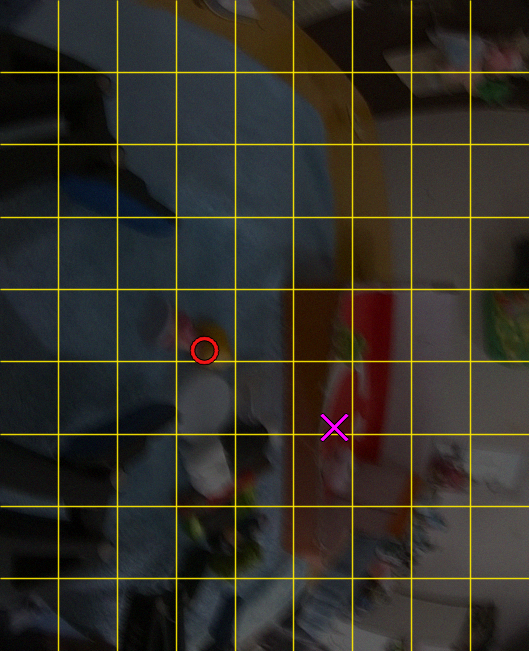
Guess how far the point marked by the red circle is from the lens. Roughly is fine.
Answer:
13 centimeters
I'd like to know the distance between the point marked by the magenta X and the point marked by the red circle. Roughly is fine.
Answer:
20 centimeters
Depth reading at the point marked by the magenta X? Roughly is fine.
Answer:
28 centimeters
